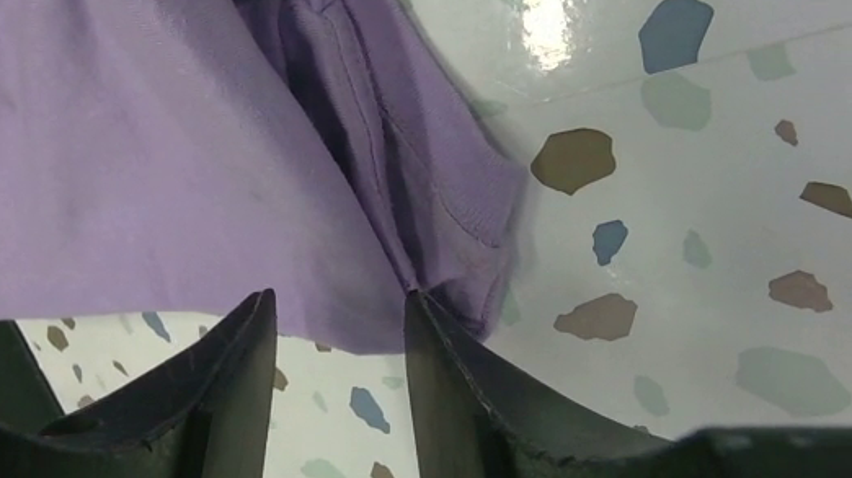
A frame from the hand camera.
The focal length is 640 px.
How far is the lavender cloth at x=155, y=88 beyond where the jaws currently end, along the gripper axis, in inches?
Roughly 1.5 inches.

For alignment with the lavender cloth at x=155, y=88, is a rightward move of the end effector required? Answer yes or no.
no

